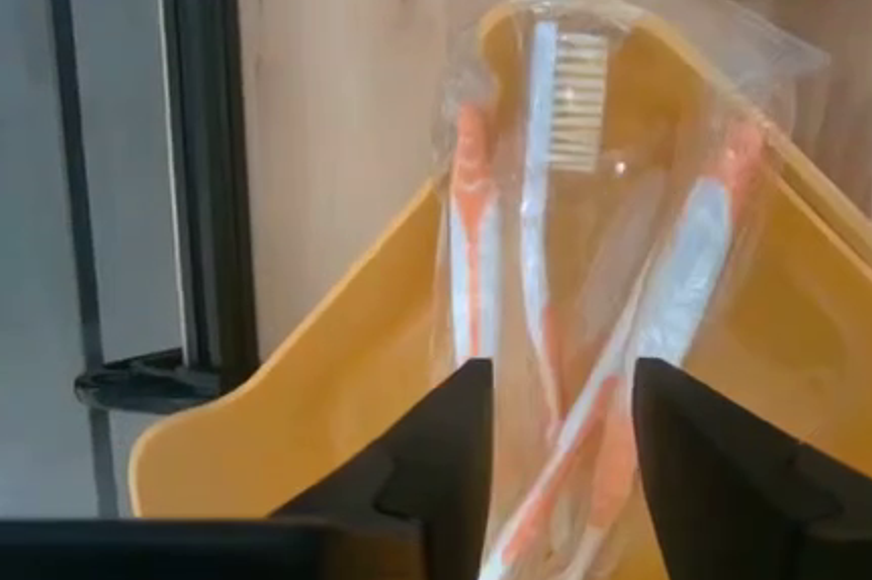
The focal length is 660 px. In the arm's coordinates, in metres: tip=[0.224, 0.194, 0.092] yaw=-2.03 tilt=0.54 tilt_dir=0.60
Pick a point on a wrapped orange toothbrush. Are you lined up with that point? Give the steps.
Wrapped orange toothbrush: pixel (537, 267)
Spot straight below the gripper: (702, 308)
Error right in the picture ~ -0.020 m
Error up in the picture ~ 0.017 m
Picture right, in the arm's axes = (cos(yaw), sin(yaw)) = (cos(-2.03), sin(-2.03)) = (-0.443, -0.896)
Picture up, in the arm's axes = (-sin(yaw), cos(yaw)) = (0.896, -0.443)
Move = error right * picture right + error up * picture up = -0.020 * (-0.443, -0.896) + 0.017 * (0.896, -0.443) = (0.024, 0.010) m
New position = tip + move = (0.224, 0.194) + (0.024, 0.010) = (0.248, 0.204) m
Length of the move = sqrt(0.024**2 + 0.010**2) = 0.026 m
Lined up (within 0.02 m)? 0.026 >= 0.02, so no
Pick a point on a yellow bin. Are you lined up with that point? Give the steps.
Yellow bin: pixel (268, 407)
Spot straight below the gripper: (702, 308)
Error right in the picture ~ -0.121 m
Error up in the picture ~ -0.032 m
Picture right, in the arm's axes = (cos(yaw), sin(yaw)) = (cos(-2.03), sin(-2.03)) = (-0.443, -0.896)
Picture up, in the arm's axes = (-sin(yaw), cos(yaw)) = (0.896, -0.443)
Move = error right * picture right + error up * picture up = -0.121 * (-0.443, -0.896) + (-0.032) * (0.896, -0.443) = (0.025, 0.123) m
New position = tip + move = (0.224, 0.194) + (0.025, 0.123) = (0.249, 0.317) m
Length of the move = sqrt(0.025**2 + 0.123**2) = 0.126 m
Lined up (within 0.02 m)? 0.126 >= 0.02, so no
